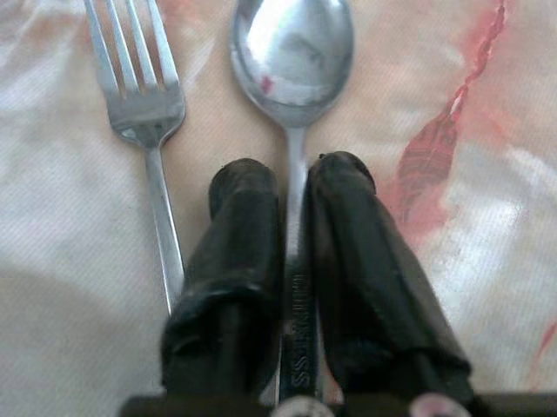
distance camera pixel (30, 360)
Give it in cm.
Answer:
8.1 centimeters
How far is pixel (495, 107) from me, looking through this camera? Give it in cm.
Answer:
11.4 centimeters
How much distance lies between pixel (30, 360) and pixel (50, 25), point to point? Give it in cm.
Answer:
10.4 centimeters
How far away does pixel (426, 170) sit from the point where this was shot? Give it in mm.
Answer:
107 millimeters
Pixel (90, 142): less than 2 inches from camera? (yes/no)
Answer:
No
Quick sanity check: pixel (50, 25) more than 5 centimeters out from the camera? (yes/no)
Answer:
Yes
